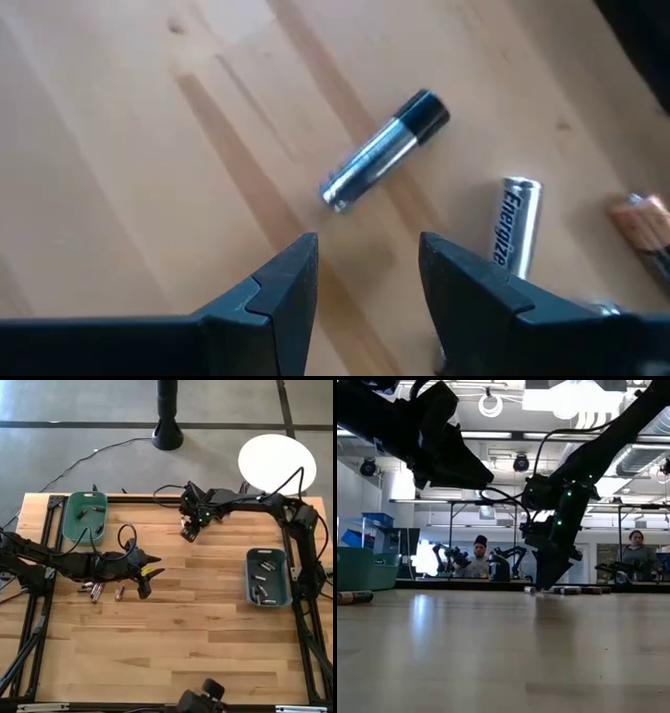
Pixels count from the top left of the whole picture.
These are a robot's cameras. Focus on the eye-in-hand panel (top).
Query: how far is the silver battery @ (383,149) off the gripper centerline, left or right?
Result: right: 0.3 cm
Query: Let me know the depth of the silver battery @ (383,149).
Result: 10.6 cm
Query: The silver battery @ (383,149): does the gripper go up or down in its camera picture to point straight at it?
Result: up
